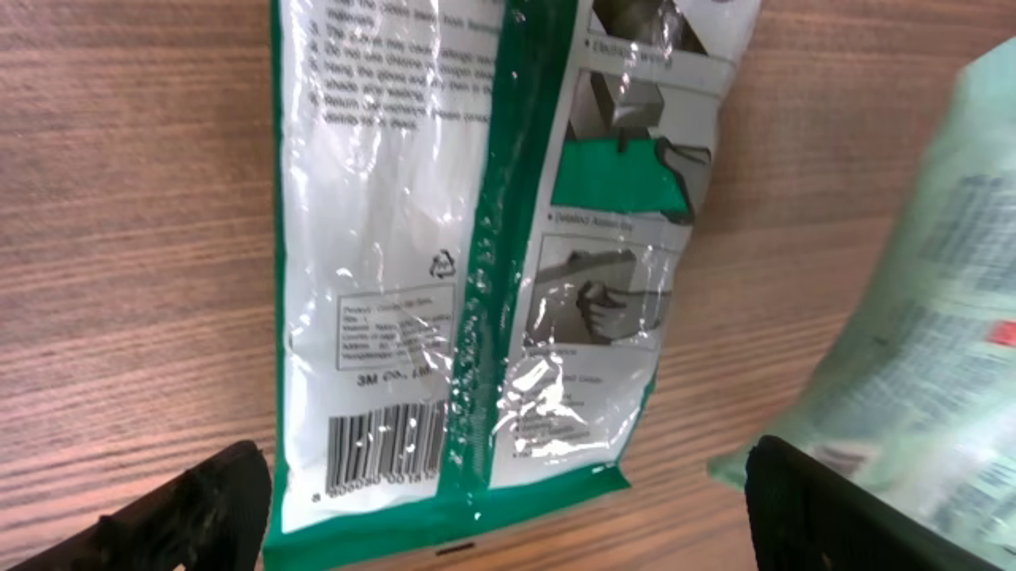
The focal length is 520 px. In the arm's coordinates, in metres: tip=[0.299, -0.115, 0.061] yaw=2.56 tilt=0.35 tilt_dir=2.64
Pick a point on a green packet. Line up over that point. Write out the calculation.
Green packet: at (900, 417)
Spot straight below the gripper: (434, 323)
Error right in the picture ≈ 0.093 m
Error up in the picture ≈ -0.006 m
Picture right, in the arm's axes = (cos(yaw), sin(yaw)) = (cos(2.56), sin(2.56)) = (-0.836, 0.549)
Picture up, in the arm's axes = (-sin(yaw), cos(yaw)) = (-0.549, -0.836)
Move = error right × picture right + error up × picture up = 0.093 × (-0.836, 0.549) + (-0.006) × (-0.549, -0.836) = (-0.074, 0.056) m
New position = tip + move = (0.299, -0.115) + (-0.074, 0.056) = (0.225, -0.059) m
Distance to move = √((-0.074)² + 0.056²) = 0.093 m
Lined up already (within 0.02 m)? 0.093 ≥ 0.02, so no
